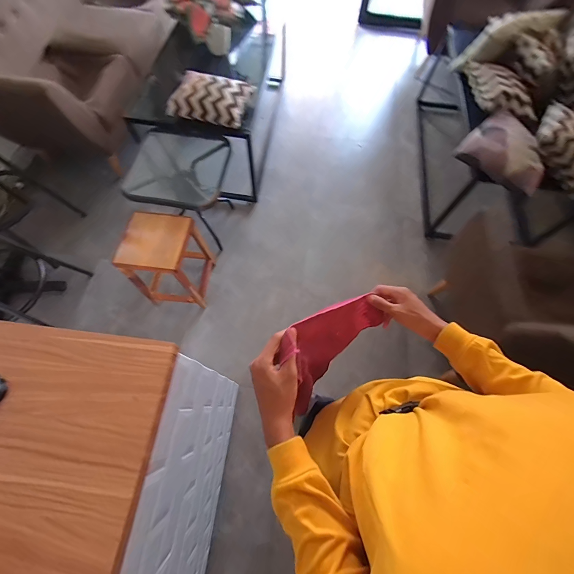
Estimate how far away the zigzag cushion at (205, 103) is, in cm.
133.5
